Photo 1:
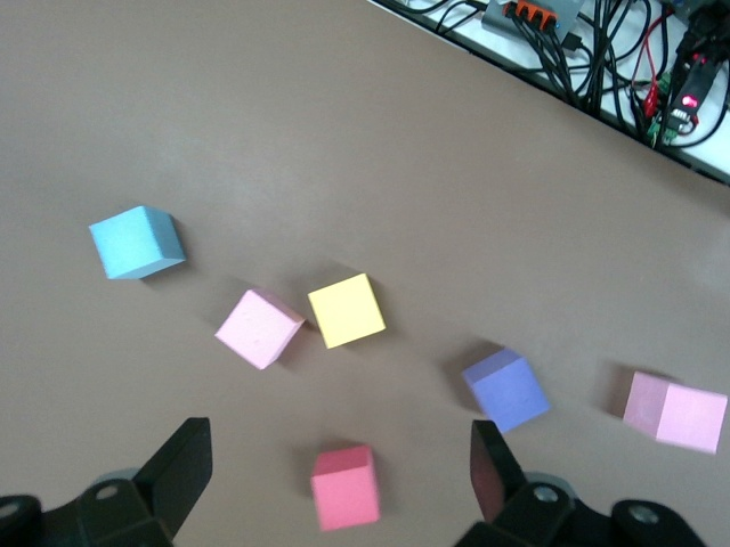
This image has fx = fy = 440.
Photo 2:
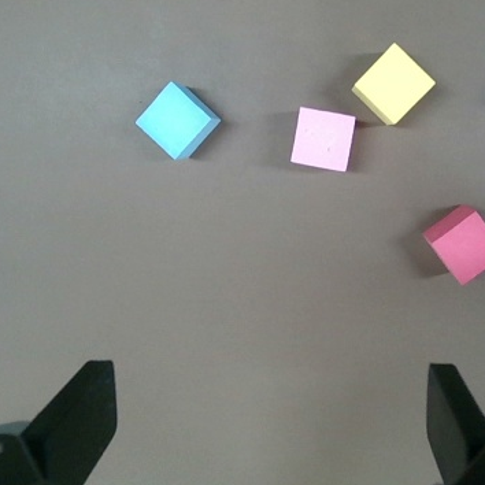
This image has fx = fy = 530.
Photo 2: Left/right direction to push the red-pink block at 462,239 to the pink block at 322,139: left.
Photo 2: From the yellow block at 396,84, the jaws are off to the left as seen in the photo.
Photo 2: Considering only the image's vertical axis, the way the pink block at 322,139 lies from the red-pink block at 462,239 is up.
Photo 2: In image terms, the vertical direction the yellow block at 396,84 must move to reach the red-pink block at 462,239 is down.
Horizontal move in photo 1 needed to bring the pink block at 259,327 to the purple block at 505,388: right.
